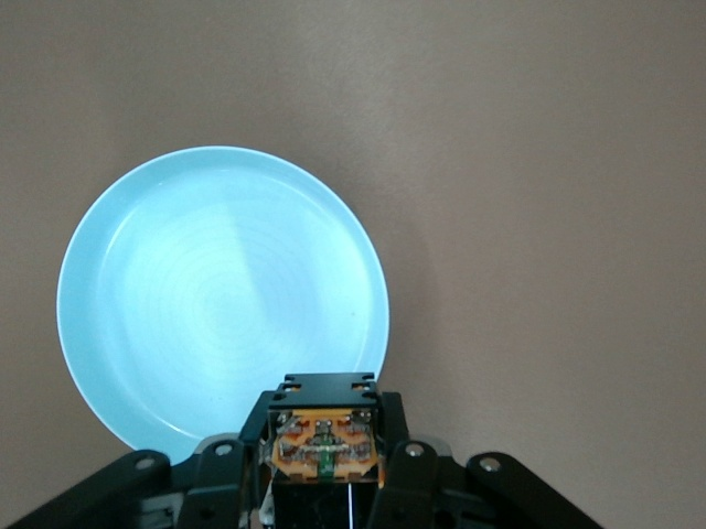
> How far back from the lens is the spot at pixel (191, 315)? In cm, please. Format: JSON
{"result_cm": 25}
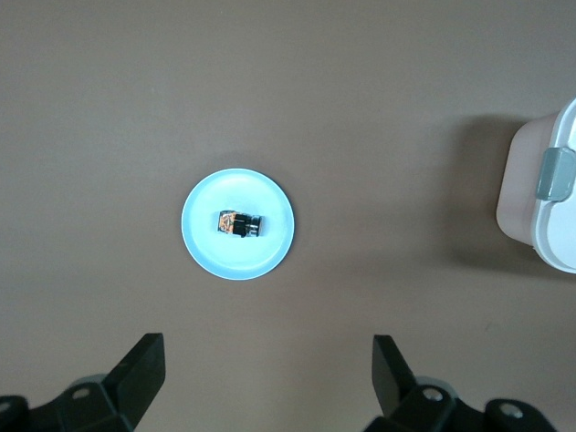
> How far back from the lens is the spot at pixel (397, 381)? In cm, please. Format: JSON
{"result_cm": 11}
